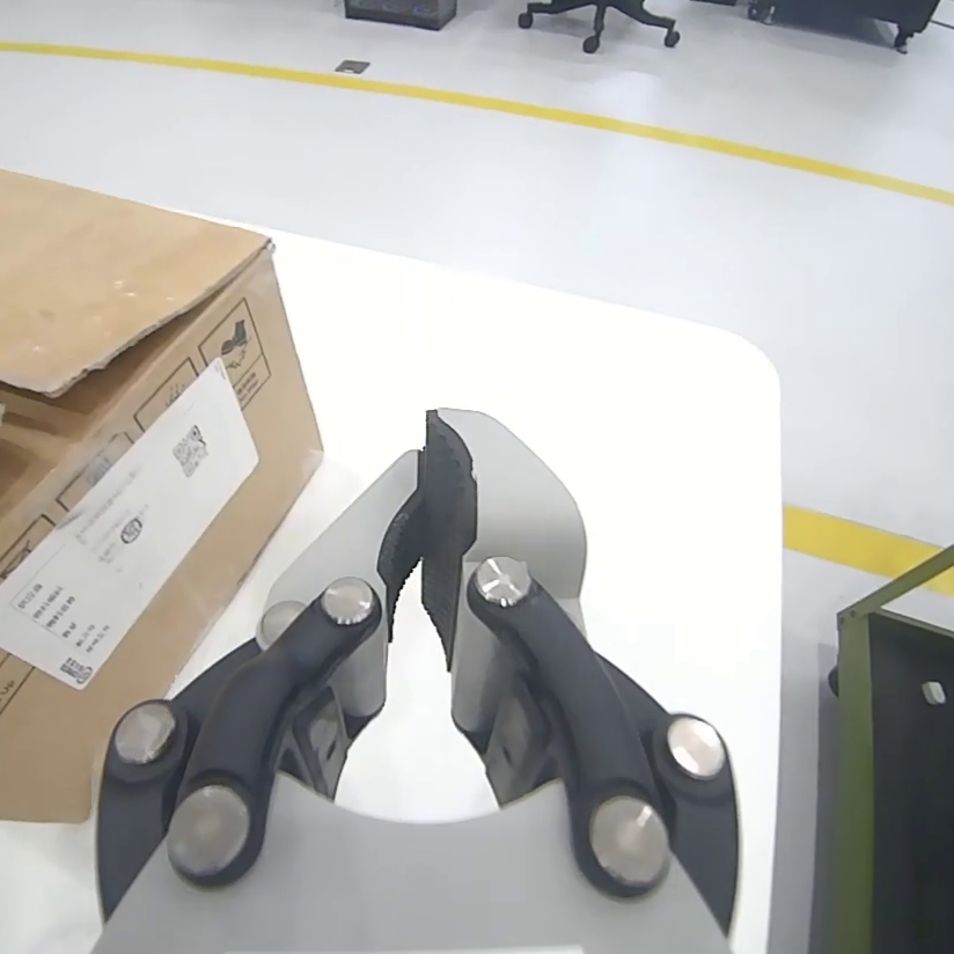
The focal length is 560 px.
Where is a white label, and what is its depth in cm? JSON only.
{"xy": [112, 534], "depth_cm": 21.0}
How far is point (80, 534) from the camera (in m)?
0.194
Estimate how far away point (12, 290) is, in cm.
21.9
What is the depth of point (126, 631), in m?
0.236
